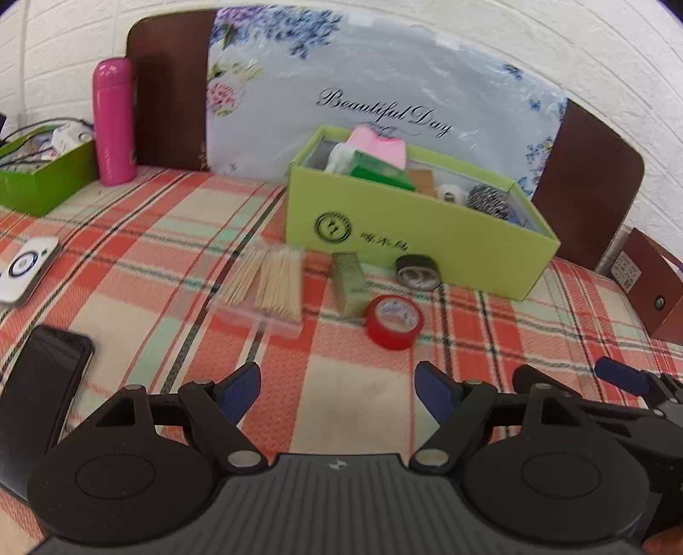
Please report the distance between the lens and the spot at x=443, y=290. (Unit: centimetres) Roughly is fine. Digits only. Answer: 31
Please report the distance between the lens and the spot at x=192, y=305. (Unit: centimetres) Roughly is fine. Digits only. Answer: 25
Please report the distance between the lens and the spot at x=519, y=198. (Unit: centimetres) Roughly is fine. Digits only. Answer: 36
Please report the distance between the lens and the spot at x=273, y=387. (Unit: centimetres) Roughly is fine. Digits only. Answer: 21
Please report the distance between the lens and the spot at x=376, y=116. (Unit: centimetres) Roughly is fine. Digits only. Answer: 36
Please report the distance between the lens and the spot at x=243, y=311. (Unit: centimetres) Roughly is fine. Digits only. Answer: 25
